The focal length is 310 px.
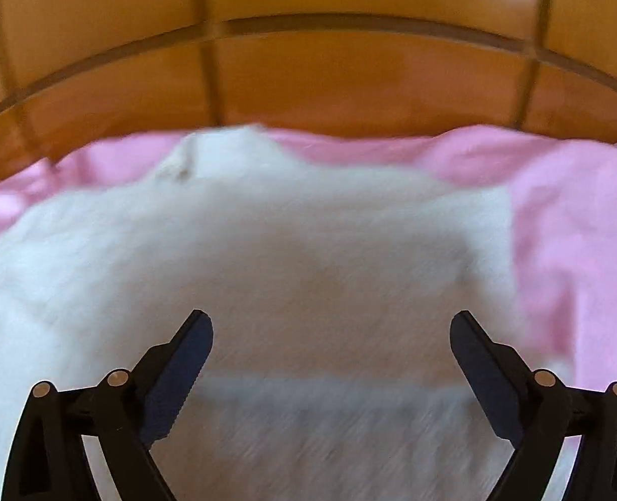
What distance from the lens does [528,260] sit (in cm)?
18.7

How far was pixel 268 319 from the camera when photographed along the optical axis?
158 millimetres

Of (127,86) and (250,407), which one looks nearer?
(250,407)

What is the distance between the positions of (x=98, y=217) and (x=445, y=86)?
1.167ft

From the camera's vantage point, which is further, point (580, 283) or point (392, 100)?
point (392, 100)

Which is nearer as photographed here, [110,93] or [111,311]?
[111,311]

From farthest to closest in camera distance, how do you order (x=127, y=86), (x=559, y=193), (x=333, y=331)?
(x=127, y=86) > (x=559, y=193) > (x=333, y=331)

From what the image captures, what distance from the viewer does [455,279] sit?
0.553 ft

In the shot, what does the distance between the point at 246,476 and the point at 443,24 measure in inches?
14.70

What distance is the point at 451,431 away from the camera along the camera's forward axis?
11.7 centimetres

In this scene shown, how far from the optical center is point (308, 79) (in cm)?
28.4

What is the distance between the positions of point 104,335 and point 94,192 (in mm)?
166

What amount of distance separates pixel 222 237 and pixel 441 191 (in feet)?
0.53

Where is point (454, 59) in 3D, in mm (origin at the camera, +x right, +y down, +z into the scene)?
(146, -193, 242)

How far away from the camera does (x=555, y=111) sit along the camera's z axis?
0.25 metres

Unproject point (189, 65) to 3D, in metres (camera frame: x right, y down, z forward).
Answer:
(-0.134, -0.199, 0.275)

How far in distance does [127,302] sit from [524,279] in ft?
0.85

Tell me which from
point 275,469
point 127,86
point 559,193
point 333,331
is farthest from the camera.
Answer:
point 127,86

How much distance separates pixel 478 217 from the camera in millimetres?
198

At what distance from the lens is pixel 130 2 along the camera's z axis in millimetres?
209

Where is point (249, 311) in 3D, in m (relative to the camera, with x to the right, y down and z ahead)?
(-0.032, 0.033, 0.160)

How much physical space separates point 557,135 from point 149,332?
0.46 m

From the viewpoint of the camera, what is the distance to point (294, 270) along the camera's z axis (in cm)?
17.8
